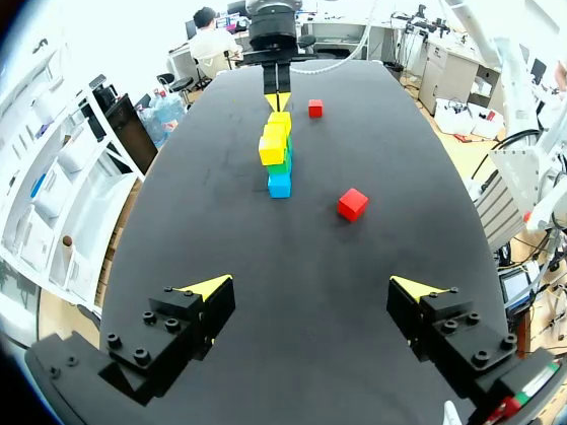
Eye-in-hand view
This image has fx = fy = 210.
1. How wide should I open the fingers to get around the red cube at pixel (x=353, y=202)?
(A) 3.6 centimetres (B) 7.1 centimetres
A
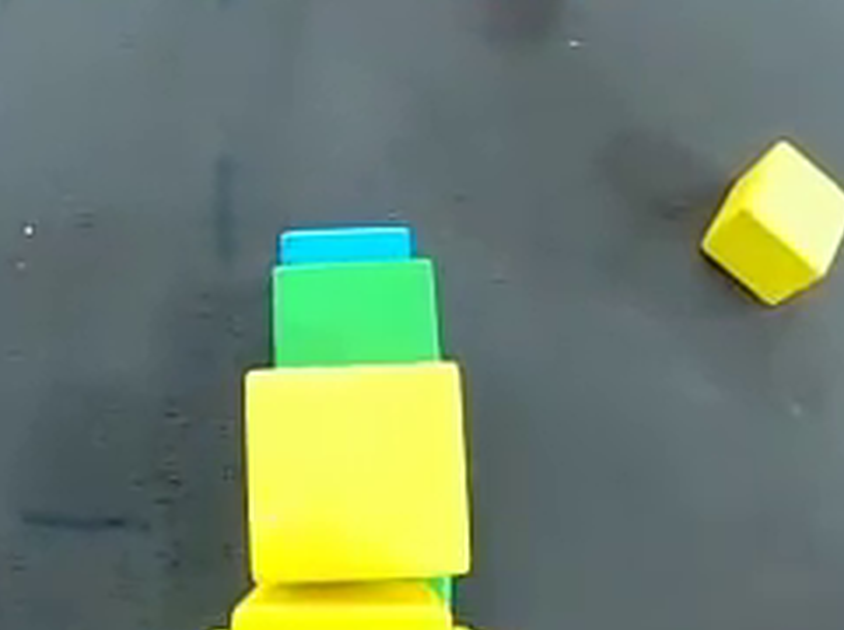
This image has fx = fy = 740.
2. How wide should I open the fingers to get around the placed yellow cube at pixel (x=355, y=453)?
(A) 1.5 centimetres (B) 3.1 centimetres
B
